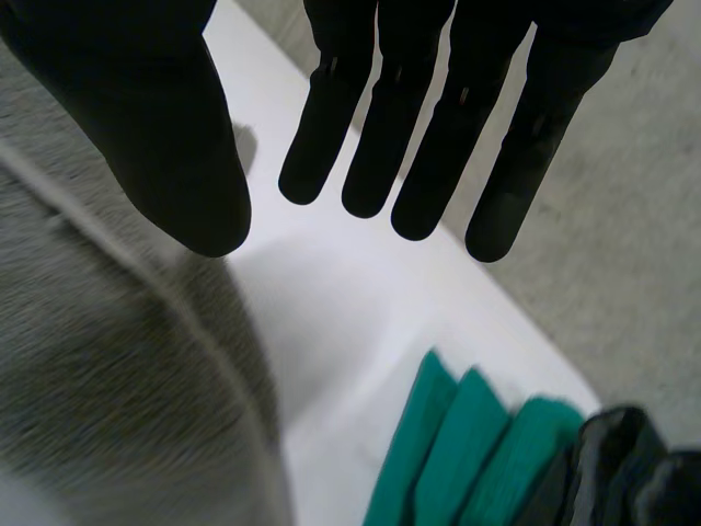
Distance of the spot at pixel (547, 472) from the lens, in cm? 24.8 centimetres.
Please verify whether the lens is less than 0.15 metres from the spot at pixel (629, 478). Nope.
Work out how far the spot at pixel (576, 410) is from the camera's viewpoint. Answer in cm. 34.5 centimetres.
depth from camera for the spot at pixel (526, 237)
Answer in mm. 539 millimetres.
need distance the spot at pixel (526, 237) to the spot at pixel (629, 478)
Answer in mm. 343 millimetres.
